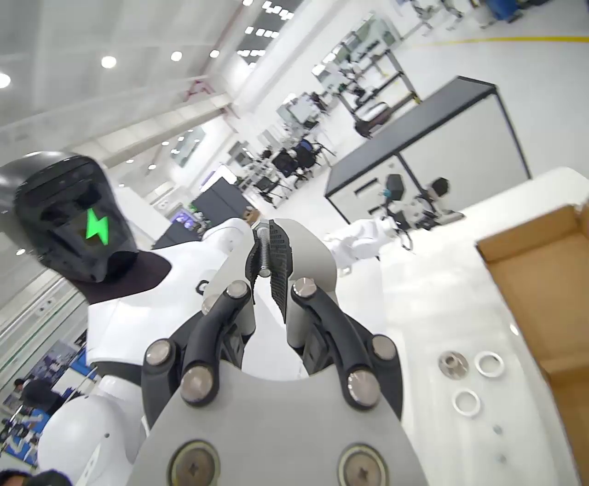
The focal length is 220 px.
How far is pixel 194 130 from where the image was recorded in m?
5.970

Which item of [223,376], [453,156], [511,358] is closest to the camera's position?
[223,376]

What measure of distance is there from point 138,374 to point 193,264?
0.640 ft

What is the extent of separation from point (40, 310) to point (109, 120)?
13.226 feet

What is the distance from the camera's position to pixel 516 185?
0.804m

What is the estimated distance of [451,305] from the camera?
20.78 inches

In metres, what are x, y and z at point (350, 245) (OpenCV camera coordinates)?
(0.187, 0.035, 0.603)

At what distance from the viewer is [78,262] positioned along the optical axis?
36.4cm

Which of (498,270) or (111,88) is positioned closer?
(498,270)

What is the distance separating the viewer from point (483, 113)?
71.2 centimetres

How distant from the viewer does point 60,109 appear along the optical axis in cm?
345.2

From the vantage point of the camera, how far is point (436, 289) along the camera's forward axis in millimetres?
589

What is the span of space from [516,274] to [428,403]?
0.354 m

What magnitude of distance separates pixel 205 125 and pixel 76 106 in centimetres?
289.9

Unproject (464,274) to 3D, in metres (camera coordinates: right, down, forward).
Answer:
(0.489, 0.111, 0.557)

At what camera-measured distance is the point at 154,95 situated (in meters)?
4.922

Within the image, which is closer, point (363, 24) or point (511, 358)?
point (511, 358)
